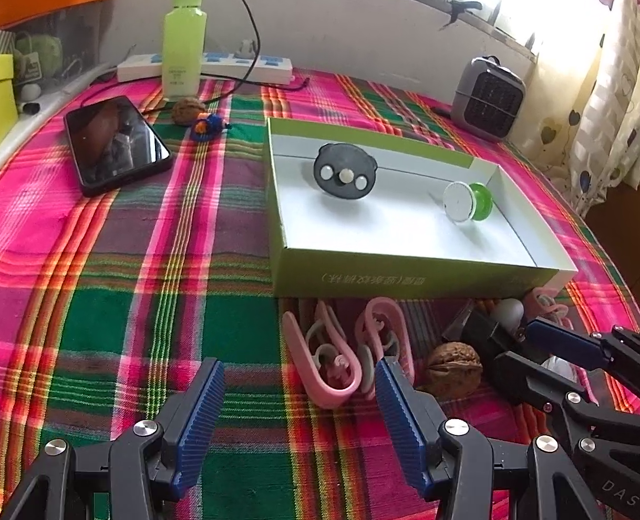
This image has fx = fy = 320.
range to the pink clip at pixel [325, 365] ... 13.6 cm
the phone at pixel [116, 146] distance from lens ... 21.3 cm
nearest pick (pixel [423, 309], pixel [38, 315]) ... Pixel [38, 315]
